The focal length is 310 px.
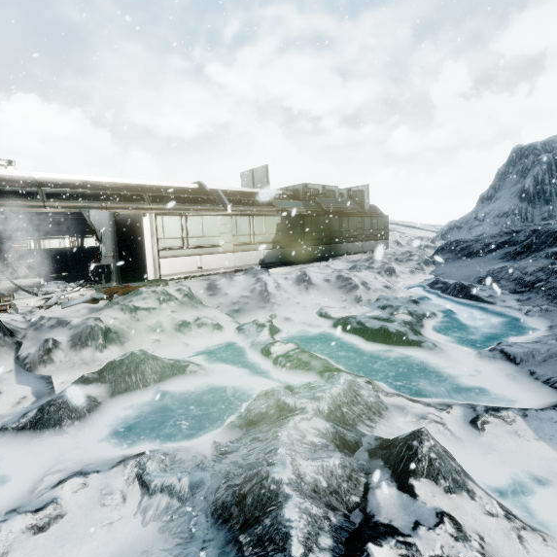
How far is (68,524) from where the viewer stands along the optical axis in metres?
3.10

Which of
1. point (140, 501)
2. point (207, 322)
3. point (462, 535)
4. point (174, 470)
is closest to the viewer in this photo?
point (462, 535)

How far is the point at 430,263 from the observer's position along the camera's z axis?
18.9 metres

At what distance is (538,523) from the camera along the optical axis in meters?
3.24

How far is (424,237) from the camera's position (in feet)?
106

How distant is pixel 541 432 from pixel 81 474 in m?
5.74

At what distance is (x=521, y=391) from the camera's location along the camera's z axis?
5.49 m

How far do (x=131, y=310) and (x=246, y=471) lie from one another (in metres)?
6.33

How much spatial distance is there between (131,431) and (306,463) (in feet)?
10.6

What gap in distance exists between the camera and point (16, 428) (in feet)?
15.2

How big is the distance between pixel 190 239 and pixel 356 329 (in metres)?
8.29

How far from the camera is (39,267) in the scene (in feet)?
51.8

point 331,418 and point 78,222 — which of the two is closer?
point 331,418

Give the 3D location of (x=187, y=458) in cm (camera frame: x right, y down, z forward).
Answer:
(-116, 226, 399)

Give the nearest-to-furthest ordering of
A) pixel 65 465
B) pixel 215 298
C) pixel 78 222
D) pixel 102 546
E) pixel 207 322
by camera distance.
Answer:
1. pixel 102 546
2. pixel 65 465
3. pixel 207 322
4. pixel 215 298
5. pixel 78 222

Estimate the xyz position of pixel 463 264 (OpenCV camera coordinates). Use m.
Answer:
(10.57, -0.81, 18.14)

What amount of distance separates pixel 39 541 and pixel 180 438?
1997 mm

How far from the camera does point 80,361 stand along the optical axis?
6624 millimetres

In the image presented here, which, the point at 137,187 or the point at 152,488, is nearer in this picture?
the point at 152,488

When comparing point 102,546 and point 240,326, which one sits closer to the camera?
point 102,546

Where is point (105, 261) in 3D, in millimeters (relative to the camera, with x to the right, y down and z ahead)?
(-6162, -600, 10871)

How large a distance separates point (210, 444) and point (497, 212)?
37562 mm

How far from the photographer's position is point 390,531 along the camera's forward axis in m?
2.61
